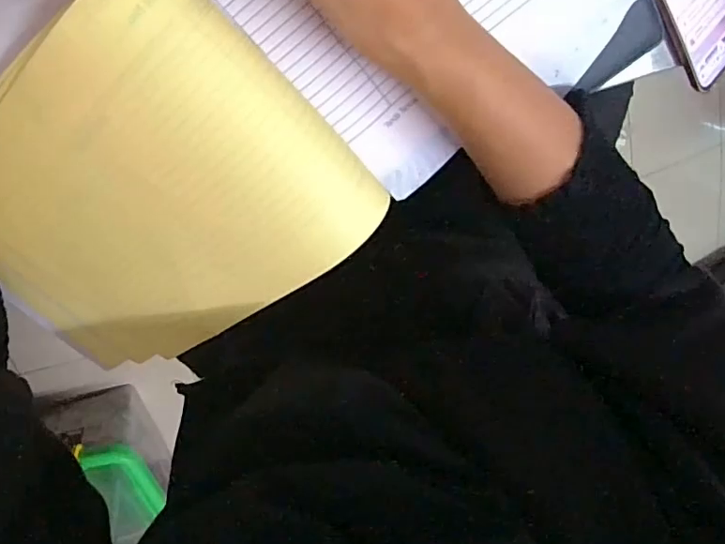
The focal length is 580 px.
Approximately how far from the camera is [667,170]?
128.9cm

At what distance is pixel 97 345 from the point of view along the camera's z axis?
0.983 ft

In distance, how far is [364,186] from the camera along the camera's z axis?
252 mm

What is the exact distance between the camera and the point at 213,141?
219 mm

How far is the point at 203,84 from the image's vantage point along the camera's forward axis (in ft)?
0.68

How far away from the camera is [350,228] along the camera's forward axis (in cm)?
25.2

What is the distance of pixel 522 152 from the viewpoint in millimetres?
239
